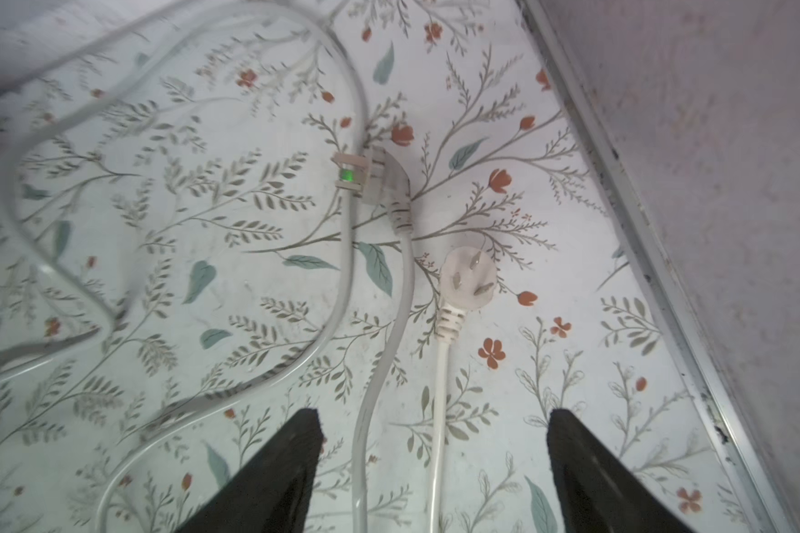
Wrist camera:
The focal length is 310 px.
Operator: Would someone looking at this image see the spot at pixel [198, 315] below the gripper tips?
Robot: no
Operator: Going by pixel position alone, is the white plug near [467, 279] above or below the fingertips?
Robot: above
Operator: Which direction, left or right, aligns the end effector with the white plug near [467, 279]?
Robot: right
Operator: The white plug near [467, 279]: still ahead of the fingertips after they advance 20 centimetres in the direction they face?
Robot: no
